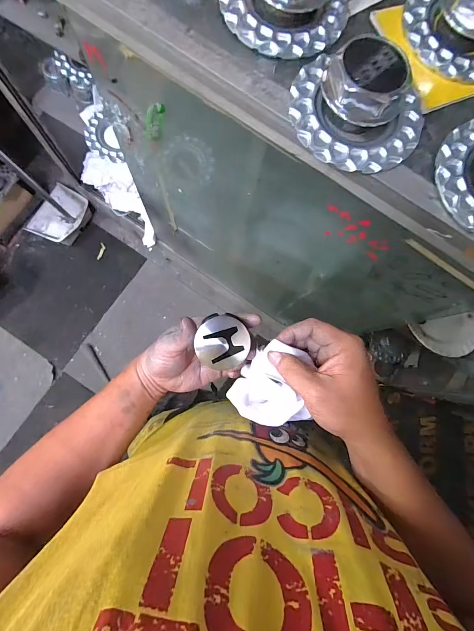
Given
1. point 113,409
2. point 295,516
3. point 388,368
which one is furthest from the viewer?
point 388,368

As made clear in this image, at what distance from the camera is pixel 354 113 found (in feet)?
1.241

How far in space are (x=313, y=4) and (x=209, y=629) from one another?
0.589 metres

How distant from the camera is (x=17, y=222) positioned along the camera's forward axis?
1331mm

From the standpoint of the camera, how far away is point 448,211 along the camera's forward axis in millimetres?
366

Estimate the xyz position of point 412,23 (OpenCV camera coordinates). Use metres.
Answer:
(0.228, -0.381, 0.399)

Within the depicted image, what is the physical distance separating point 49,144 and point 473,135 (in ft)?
3.879

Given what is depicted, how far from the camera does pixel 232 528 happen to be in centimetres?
22.1

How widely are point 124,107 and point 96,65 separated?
0.222 ft

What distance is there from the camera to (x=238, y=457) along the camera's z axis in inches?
11.59

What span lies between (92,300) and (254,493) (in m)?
1.273

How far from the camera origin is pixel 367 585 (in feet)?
0.646

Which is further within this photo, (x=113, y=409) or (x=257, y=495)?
(x=113, y=409)

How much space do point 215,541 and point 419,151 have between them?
1.515ft

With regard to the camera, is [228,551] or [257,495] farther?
[257,495]

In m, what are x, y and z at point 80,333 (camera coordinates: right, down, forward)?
(-0.673, 0.078, 1.318)

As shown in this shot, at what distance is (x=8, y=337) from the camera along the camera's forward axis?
1302mm

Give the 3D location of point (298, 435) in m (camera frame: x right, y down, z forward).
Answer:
(0.072, 0.140, 0.357)

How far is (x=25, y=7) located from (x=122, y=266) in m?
0.841

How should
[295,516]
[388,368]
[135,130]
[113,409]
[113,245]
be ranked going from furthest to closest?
[113,245], [388,368], [135,130], [113,409], [295,516]

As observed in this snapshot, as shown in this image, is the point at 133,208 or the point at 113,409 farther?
the point at 133,208

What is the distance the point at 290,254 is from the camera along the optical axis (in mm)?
735

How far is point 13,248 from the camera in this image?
1.338m
